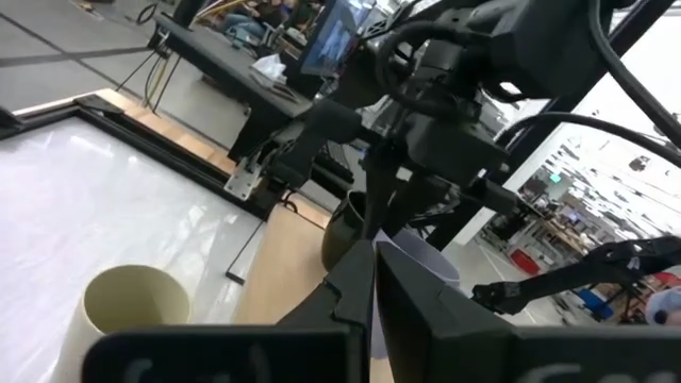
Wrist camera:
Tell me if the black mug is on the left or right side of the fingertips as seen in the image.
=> left
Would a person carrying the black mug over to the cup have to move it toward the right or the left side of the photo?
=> left
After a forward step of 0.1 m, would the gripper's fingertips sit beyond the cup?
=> no
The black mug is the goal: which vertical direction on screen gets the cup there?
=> up
